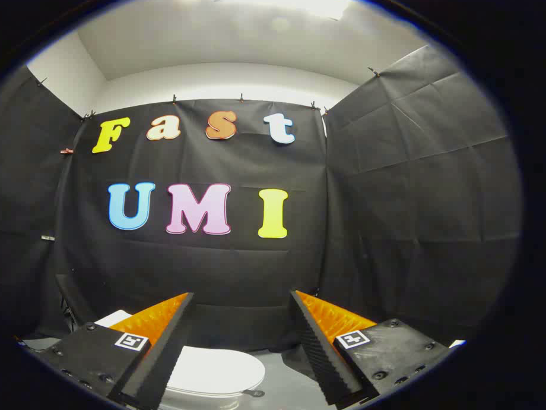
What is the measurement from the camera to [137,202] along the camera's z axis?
91.6 cm

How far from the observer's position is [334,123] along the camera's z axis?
1144 mm

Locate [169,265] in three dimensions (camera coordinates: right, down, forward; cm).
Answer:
(-56.5, 39.2, 89.9)

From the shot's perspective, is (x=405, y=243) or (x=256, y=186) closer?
(x=405, y=243)

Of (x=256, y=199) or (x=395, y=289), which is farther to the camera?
(x=256, y=199)

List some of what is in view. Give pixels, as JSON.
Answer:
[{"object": "tank", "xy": [111, 318]}]

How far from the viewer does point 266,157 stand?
1.138 metres

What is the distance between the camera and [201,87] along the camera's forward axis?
46.88 inches

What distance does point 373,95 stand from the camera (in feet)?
2.596

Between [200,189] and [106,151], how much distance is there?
82.7 cm

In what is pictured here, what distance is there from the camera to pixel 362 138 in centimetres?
92.4

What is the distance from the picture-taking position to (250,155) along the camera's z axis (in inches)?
44.13

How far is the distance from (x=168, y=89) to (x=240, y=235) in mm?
1485

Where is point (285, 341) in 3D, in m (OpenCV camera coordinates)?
(0.139, 1.072, 0.988)

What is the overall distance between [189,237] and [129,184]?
551mm

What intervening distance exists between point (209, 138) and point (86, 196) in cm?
98.3

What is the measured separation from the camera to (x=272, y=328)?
97.5 centimetres
